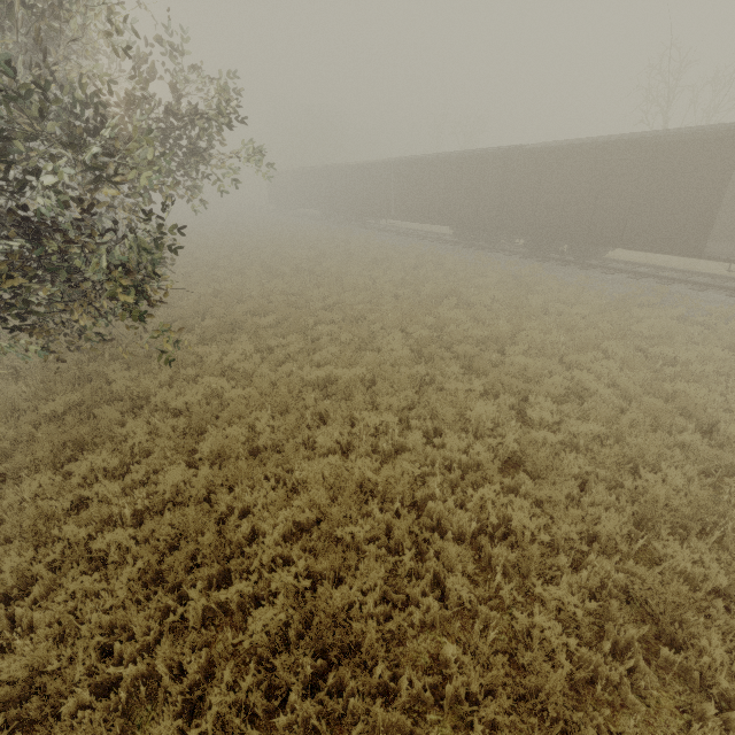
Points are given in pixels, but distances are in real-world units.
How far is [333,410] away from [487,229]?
15759 millimetres

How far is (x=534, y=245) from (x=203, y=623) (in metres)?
19.2

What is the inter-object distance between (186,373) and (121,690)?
6768mm

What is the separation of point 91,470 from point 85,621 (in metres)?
2.82

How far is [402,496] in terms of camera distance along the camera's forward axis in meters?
5.86

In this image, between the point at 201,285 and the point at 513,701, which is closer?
the point at 513,701

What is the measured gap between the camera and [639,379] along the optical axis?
27.2 feet

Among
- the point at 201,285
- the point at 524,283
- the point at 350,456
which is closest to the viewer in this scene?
the point at 350,456

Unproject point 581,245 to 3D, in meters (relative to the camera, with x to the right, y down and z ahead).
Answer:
(9.31, -5.32, 15.98)

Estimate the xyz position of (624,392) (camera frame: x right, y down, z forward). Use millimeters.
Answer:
(5615, 540, 8039)

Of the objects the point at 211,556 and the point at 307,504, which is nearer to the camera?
the point at 211,556

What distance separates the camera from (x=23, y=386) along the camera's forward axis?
28.2 ft

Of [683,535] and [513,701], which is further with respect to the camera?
[683,535]

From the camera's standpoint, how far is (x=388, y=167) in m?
24.9

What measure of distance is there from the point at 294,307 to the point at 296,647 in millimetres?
11461

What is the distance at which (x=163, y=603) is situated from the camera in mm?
4430

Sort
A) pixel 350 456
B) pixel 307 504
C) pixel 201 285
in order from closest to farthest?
pixel 307 504, pixel 350 456, pixel 201 285

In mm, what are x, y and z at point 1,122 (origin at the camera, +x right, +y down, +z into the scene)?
(-5350, -3586, 5375)

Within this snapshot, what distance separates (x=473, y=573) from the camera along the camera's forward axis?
4750mm

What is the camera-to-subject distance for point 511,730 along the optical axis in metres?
3.48

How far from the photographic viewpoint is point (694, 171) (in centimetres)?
1175

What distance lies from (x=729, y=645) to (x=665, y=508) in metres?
1.80

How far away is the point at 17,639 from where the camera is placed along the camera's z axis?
157 inches
